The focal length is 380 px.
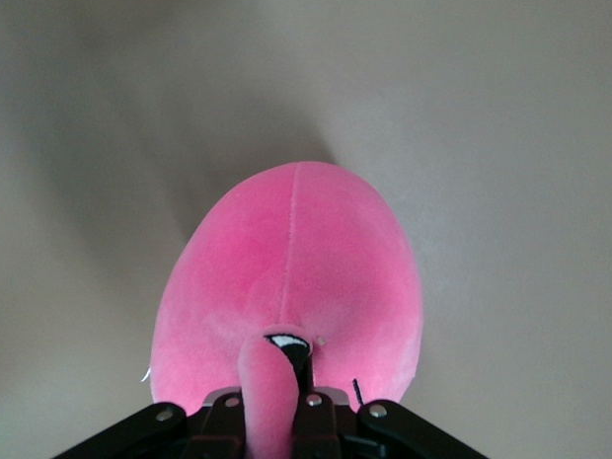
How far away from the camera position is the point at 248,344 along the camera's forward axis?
13.3 cm

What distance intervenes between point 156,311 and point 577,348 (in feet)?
1.457

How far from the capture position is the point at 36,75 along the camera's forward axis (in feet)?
1.277

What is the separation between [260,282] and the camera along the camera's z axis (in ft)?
0.547

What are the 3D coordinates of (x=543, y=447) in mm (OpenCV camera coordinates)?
(255, 234, 404)

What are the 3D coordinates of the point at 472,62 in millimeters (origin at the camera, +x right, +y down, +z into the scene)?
(155, -156, 354)

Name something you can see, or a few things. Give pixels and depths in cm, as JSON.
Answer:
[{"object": "toy", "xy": [295, 260], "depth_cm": 17.2}]

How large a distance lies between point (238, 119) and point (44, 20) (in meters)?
0.218

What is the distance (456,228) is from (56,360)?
46.6cm

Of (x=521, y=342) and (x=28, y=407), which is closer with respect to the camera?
(x=521, y=342)

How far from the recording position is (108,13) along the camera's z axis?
1.228 feet

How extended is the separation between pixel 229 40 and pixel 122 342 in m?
0.340

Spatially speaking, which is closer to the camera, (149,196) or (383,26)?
(383,26)

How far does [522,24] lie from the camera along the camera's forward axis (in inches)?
13.62

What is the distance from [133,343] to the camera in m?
0.424

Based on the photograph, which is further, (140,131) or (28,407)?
(28,407)

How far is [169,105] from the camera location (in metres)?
0.383

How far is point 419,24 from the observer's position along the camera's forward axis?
0.353 m
